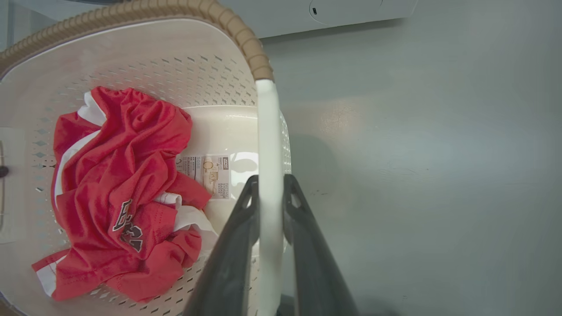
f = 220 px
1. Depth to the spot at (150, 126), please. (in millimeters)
~230 millimeters
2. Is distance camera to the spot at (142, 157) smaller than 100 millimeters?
nope
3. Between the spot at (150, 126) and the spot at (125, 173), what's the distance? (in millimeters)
~55 millimeters
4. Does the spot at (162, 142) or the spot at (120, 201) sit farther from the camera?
the spot at (162, 142)
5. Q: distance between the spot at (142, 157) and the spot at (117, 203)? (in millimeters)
~50 millimeters
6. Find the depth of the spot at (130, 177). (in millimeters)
~207 millimeters
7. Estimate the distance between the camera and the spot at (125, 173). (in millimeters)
~210 millimeters
